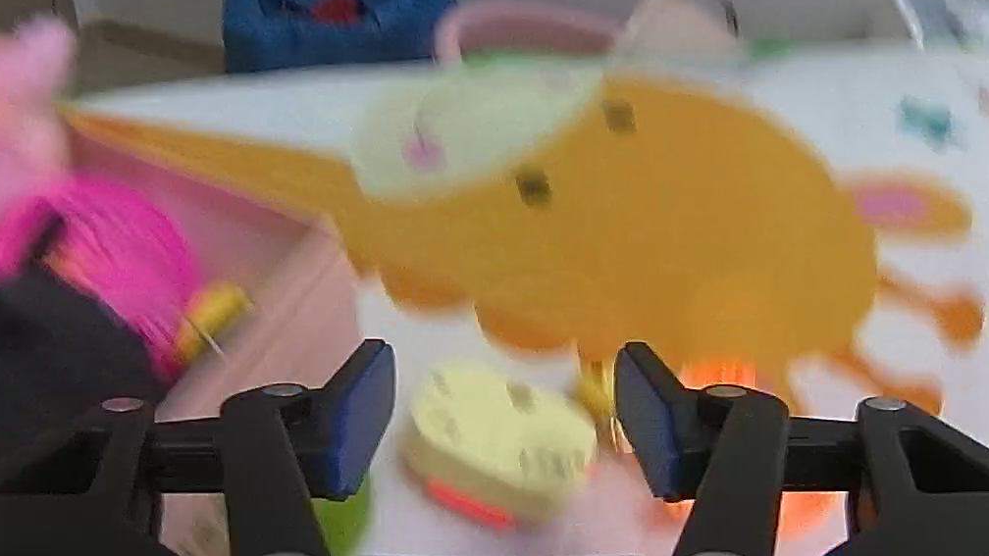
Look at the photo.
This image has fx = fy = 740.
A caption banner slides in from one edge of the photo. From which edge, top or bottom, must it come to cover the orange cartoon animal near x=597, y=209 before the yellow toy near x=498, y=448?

top

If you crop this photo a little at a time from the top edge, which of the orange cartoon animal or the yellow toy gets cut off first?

the orange cartoon animal

